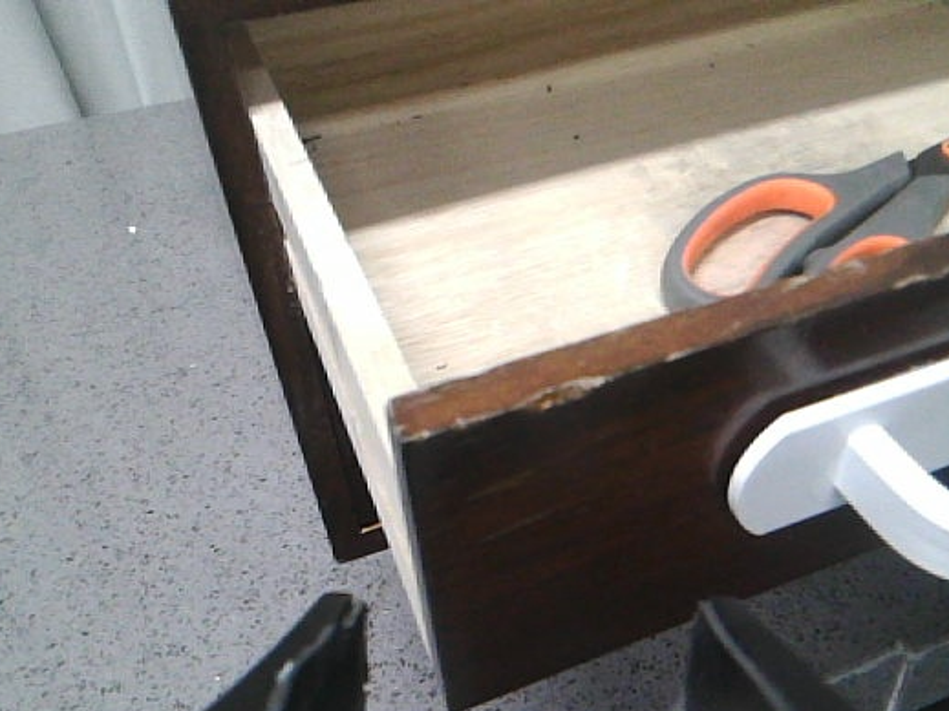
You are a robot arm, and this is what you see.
| distance from fingertips to the scissors at (856, 192) | 22 centimetres |
| distance from fingertips to the pulled-out drawer at (543, 492) | 3 centimetres |
